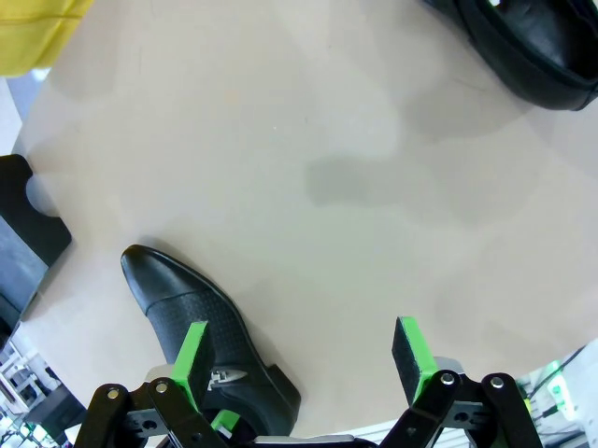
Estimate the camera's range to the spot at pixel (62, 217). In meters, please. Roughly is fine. about 0.39 m
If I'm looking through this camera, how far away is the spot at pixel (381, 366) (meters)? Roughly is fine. about 0.33 m
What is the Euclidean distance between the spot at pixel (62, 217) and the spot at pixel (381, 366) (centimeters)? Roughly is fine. about 45 cm
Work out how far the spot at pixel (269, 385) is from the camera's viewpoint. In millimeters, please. about 328 mm
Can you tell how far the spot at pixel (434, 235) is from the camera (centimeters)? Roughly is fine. about 26 cm
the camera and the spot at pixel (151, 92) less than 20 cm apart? no
